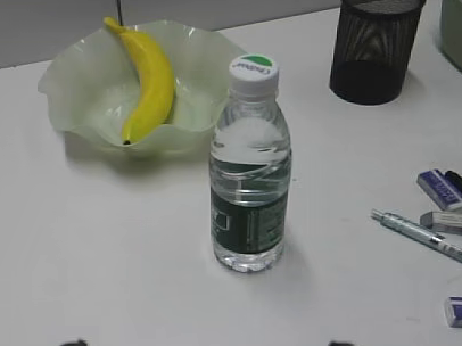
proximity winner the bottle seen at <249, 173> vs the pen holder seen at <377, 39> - The bottle
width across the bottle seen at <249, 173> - 6 centimetres
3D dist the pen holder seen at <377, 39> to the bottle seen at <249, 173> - 27 centimetres
